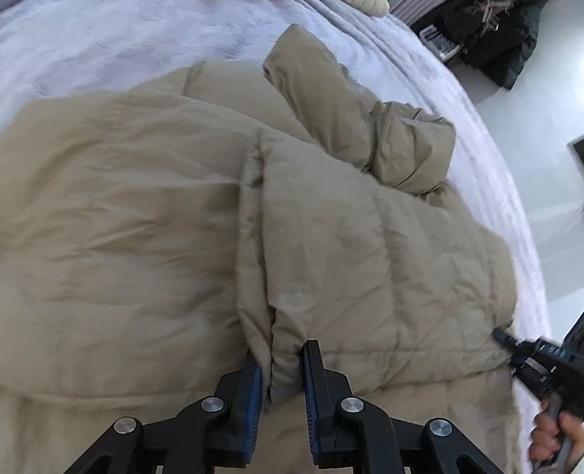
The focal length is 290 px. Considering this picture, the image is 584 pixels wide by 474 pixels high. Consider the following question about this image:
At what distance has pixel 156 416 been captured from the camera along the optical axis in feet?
0.31

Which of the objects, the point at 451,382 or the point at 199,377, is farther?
the point at 451,382

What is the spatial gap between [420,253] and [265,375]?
0.487 feet

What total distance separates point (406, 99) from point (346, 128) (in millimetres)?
340

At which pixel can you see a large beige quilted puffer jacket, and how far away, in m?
[120,236], 0.110 m

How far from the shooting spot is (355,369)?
0.14m

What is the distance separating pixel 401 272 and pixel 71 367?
19.0 centimetres

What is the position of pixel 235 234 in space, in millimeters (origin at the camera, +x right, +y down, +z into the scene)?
(-26, -1, 133)

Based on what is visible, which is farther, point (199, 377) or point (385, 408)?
point (385, 408)

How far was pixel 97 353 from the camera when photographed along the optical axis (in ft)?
0.30

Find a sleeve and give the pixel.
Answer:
(329, 97)

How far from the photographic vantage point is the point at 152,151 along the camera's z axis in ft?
0.41

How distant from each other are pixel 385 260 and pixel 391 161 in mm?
118

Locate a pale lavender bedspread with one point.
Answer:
[74,42]

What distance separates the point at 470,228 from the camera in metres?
0.27

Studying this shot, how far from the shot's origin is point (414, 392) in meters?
0.17

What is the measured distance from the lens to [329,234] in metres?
0.14

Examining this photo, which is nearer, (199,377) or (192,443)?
(192,443)

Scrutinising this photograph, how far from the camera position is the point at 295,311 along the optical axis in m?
0.11

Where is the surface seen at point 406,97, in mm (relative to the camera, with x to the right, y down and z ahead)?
(214, -269, 468)
